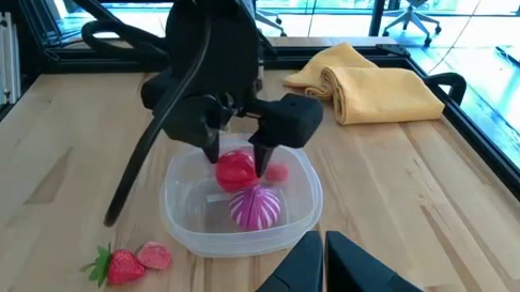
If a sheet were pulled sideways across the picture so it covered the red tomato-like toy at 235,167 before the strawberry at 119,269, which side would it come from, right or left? Right.
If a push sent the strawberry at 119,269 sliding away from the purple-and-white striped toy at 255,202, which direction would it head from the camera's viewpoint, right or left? Left.
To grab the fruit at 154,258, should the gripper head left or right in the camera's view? Left.
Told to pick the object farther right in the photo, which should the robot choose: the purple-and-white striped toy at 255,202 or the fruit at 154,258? The purple-and-white striped toy.
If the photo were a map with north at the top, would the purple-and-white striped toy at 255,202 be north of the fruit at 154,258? Yes.
